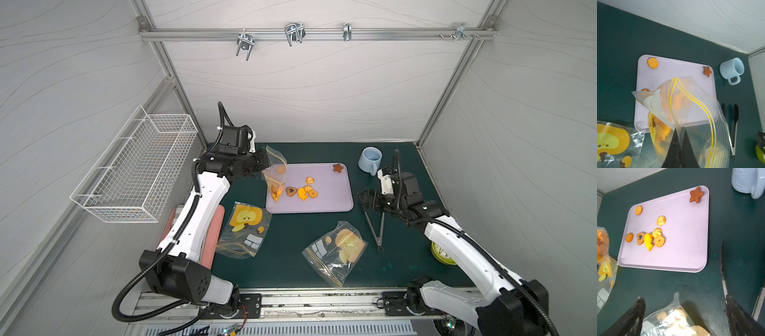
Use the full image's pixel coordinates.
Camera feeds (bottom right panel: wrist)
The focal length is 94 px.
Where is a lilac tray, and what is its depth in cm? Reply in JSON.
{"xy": [685, 233], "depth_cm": 31.5}
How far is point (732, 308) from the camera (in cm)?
8.3
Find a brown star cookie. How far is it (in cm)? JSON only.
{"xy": [696, 195], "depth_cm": 31.9}
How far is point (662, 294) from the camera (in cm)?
29.5
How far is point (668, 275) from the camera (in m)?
0.303
